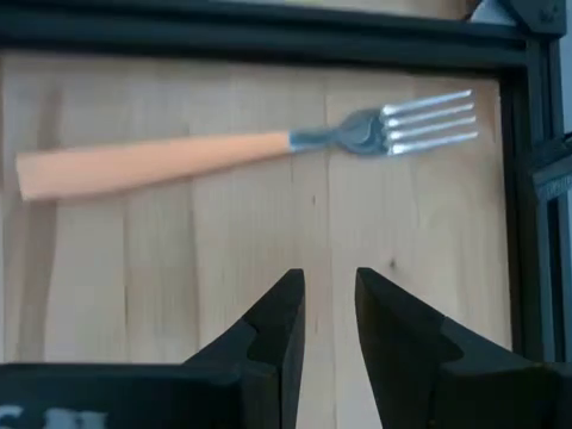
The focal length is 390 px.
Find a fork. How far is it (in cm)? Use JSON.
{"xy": [392, 130], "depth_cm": 19.2}
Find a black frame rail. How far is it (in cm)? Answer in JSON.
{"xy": [283, 35], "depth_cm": 16.7}
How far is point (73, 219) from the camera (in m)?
0.165
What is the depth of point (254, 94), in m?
0.182
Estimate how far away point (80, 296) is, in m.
0.164
